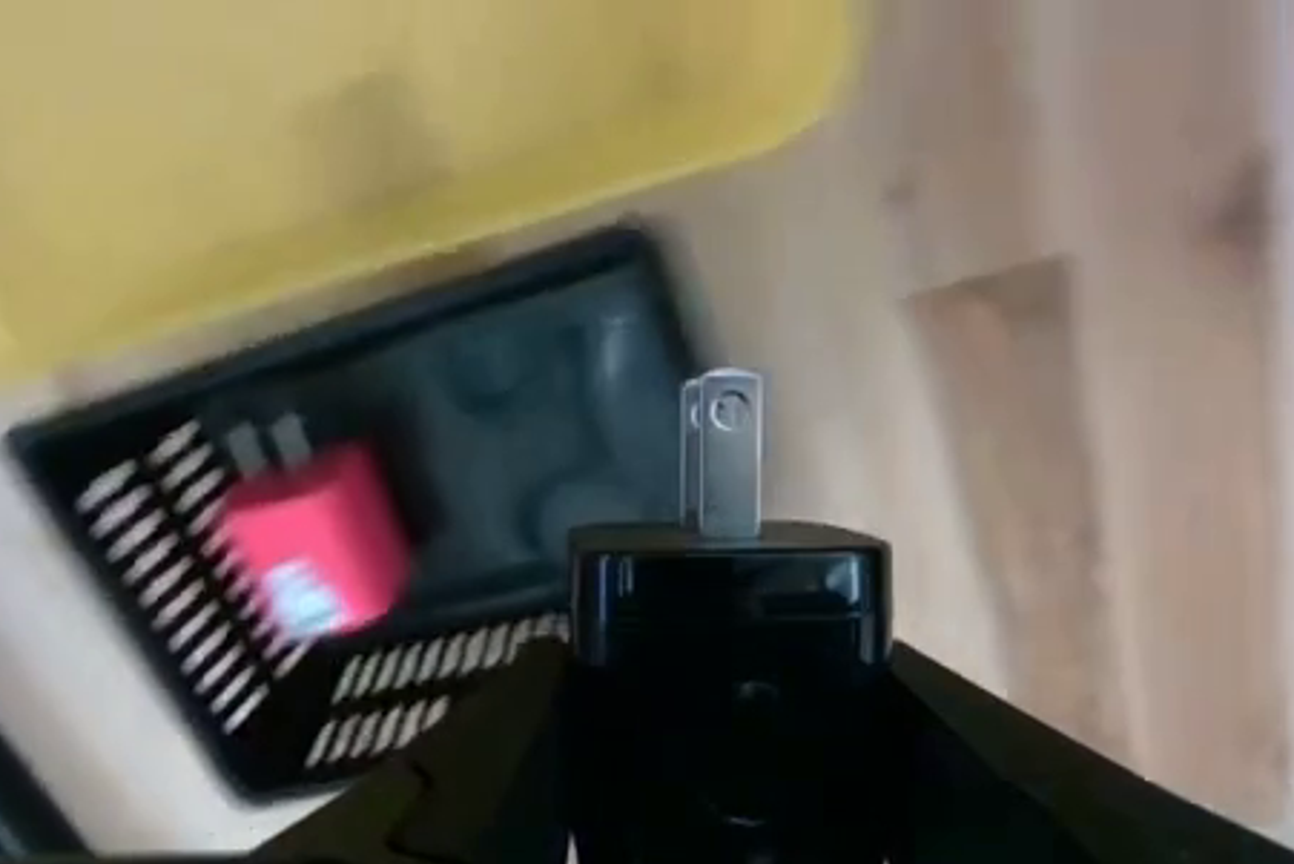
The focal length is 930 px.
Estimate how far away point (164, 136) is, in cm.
21.9
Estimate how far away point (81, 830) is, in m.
0.334
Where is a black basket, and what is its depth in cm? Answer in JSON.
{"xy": [474, 432], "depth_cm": 24.6}
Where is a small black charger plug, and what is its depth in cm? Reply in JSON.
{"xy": [724, 621], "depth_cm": 8.8}
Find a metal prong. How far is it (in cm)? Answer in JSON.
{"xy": [721, 454], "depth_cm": 9.5}
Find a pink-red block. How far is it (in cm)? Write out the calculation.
Position in the image: (311, 546)
Edge pixels: (289, 470), (353, 630)
Apparent size = √((353 − 289)² + (630 − 470)²) = 172 px
Real size ≈ 4.3 cm
Distance from the camera = focal length × real size / apparent size = 930 × 4.3 / 172 = 23.2 cm
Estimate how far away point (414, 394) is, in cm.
24.3
